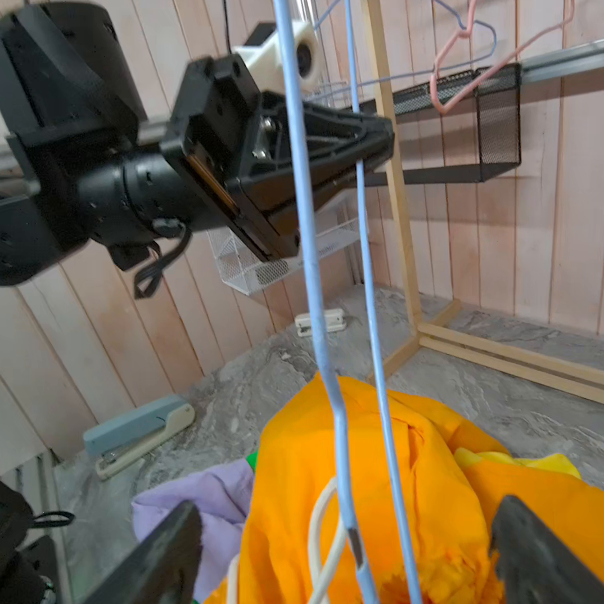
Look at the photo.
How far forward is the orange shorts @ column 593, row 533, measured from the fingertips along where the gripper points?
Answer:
roughly 8.3 centimeters
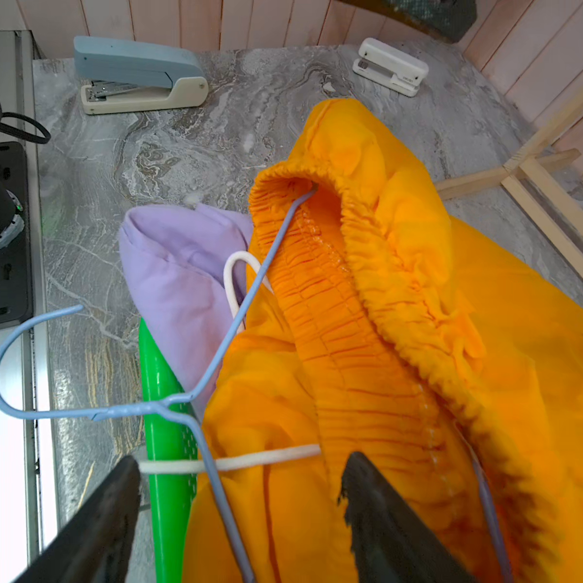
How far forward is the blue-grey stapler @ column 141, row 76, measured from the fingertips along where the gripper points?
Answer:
roughly 37.5 centimeters
